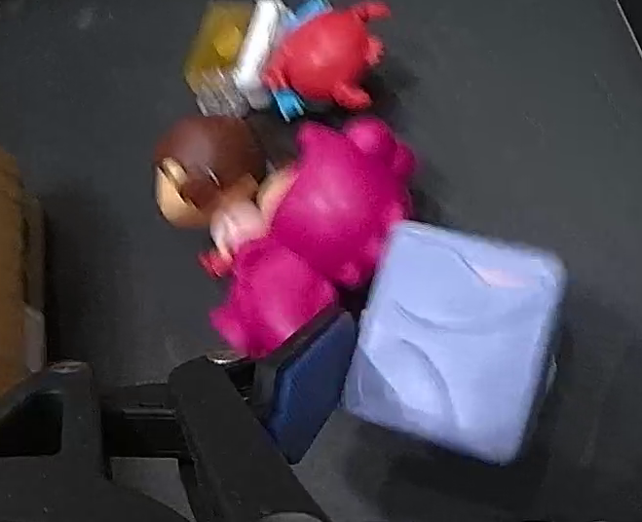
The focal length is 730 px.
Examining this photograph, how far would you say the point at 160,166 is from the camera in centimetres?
19.2

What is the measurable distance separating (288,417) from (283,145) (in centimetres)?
11.8

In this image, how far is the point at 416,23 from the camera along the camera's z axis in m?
0.212

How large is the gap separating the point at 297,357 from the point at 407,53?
0.416 ft

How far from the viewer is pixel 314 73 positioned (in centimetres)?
19.3

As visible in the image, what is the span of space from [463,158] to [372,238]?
0.044 meters

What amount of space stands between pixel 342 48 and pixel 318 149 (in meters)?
0.035

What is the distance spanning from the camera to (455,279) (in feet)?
0.475

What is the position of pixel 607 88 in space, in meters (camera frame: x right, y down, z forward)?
(0.079, -0.048, 0.186)

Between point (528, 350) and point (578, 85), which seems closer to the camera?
point (528, 350)

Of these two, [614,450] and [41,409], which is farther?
[614,450]

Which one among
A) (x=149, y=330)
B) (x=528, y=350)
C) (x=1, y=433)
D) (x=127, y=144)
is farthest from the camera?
(x=127, y=144)

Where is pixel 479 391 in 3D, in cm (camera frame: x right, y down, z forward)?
(3.0, 2.6, 13.8)

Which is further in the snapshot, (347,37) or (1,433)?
(347,37)

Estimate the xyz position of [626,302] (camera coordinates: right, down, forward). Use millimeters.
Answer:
(75, 12, 170)

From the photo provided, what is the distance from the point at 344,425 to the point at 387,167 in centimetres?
6.8

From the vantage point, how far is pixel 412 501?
0.176 m

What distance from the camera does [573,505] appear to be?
0.531 feet

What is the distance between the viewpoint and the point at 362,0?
0.222 m

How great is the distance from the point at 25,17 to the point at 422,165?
0.192 metres

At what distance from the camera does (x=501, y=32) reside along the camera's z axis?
20.2cm

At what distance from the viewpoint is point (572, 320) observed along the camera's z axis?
0.174m

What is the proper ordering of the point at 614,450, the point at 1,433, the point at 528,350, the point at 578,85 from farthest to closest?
the point at 578,85 > the point at 614,450 > the point at 528,350 > the point at 1,433
